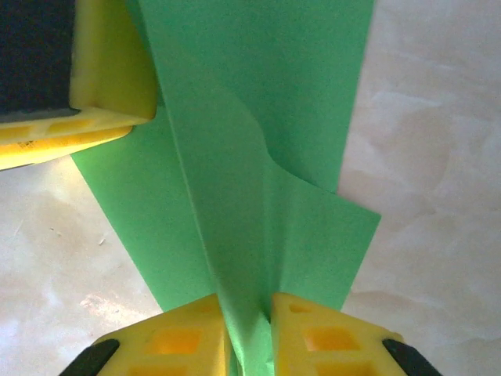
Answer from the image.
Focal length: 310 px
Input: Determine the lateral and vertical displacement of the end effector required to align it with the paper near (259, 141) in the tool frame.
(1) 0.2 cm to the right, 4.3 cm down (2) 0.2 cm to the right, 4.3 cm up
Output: (2) 0.2 cm to the right, 4.3 cm up
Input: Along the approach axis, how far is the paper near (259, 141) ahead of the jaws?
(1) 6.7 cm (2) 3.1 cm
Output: (2) 3.1 cm
